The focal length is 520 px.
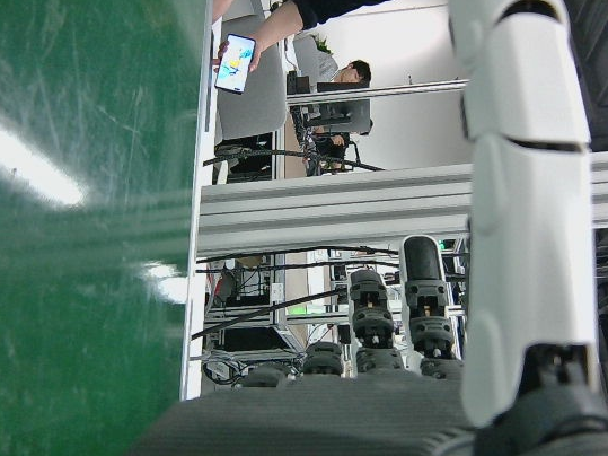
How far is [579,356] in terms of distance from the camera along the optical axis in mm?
67

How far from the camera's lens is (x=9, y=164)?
140mm

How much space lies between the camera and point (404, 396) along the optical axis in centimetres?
10.3

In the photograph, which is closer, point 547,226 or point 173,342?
point 547,226

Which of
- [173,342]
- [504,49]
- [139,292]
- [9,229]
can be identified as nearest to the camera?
[504,49]

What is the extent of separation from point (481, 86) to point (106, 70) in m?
0.172

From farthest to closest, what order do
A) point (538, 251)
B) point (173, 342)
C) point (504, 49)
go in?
point (173, 342), point (504, 49), point (538, 251)

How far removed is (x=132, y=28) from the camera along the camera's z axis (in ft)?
0.804

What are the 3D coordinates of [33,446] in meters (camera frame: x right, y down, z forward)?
(-0.074, 0.060, 0.145)

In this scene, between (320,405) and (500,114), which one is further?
(320,405)

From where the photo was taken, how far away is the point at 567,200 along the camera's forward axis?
68 mm

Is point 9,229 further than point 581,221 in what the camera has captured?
Yes

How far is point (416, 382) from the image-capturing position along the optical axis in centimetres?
11.1

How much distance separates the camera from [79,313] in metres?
0.179

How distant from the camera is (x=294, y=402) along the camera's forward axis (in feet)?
0.334

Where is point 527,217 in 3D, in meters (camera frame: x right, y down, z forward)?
(0.029, -0.001, 0.068)

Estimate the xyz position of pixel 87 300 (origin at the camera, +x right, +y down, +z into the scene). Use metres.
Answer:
(-0.076, 0.025, 0.185)

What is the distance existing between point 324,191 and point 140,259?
258 mm

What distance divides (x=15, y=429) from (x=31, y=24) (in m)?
0.112

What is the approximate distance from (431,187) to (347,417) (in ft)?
1.255

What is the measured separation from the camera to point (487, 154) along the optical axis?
7.5 centimetres

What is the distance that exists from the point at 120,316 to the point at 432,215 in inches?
12.10

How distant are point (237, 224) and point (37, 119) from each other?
32.0 cm
